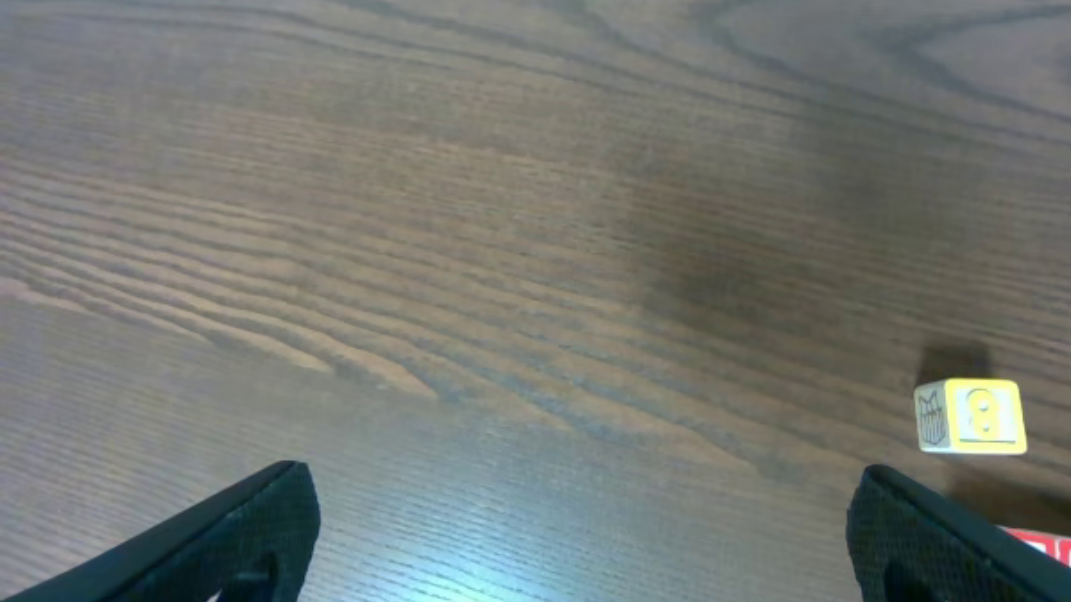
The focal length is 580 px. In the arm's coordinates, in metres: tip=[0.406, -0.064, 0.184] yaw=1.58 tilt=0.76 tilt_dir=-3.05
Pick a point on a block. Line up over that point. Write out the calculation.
Block: pixel (969, 407)
Spot straight below the gripper: (606, 476)
Gap right in the image ≈ 0.153 m
Gap up in the image ≈ 0.030 m
Image right, in the arm's axes = (cos(yaw), sin(yaw)) = (cos(1.58), sin(1.58)) = (-0.009, 1.000)
Image up, in the arm's axes = (-sin(yaw), cos(yaw)) = (-1.000, -0.009)
Move = gap right * image right + gap up * image up = 0.153 * (-0.009, 1.000) + 0.030 * (-1.000, -0.009) = (-0.031, 0.153) m
Goal = tip + move = (0.406, -0.064) + (-0.031, 0.153) = (0.375, 0.089) m
Length of the move = sqrt((-0.031)^2 + 0.153^2) = 0.156 m
Lined up before the move (within 0.02 m)? 0.156 >= 0.02, so no
